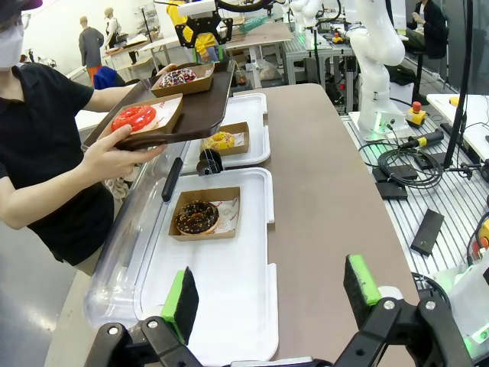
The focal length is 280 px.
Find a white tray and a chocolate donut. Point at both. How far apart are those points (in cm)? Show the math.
White tray: pixel (237, 321), depth ≈ 41.1 cm
Chocolate donut: pixel (197, 217), depth ≈ 57.2 cm
Gap across the image ≈ 17.5 cm
Depth gap = 57.2 − 41.1 = 16.1 cm
Distance = √(gap across the image² + depth gap²) = √(17.5² + 16.1²) = 23.8 cm
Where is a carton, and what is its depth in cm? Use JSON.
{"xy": [225, 194], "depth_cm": 62.8}
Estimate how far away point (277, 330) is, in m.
0.373
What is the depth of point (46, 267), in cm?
168.4
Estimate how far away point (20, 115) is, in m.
0.465
